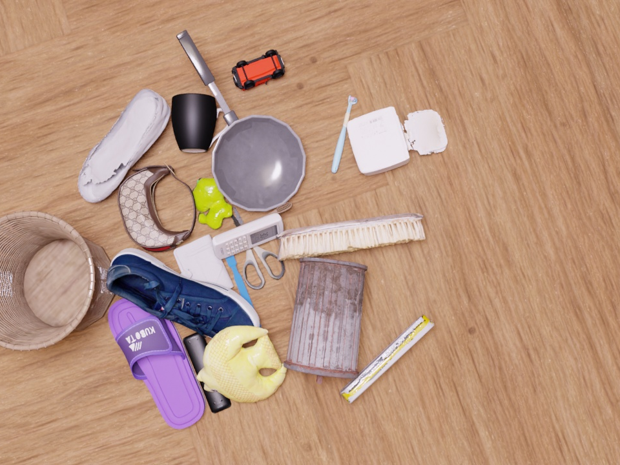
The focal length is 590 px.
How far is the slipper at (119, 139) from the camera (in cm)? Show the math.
Opposite edges: (162, 97), (82, 197)
Physical span across the view ~ 24.5 cm
Span in the image = sqrt((162 - 82)**2 + (197 - 97)**2) = 128 px
Distance from the camera = focal length * physical span / span in the image = 590 * 24.5 / 128 = 112.9 cm
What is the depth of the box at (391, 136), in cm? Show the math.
Opposite edges: (352, 151), (442, 121)
Physical span across the view ~ 17.7 cm
Span in the image = sqrt((442 - 352)**2 + (151 - 121)**2) = 95 px
Distance from the camera = focal length * physical span / span in the image = 590 * 17.7 / 95 = 109.9 cm
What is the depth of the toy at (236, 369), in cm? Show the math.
Opposite edges: (196, 374), (286, 374)
Physical span across the view ~ 16.0 cm
Span in the image = 286 - 196 = 90 px
Distance from the camera = focal length * physical span / span in the image = 590 * 16.0 / 90 = 104.9 cm
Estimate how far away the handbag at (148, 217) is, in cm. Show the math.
Opposite edges: (157, 165), (157, 251)
Physical span across the view ~ 16.2 cm
Span in the image = 251 - 165 = 86 px
Distance from the camera = focal length * physical span / span in the image = 590 * 16.2 / 86 = 111.1 cm
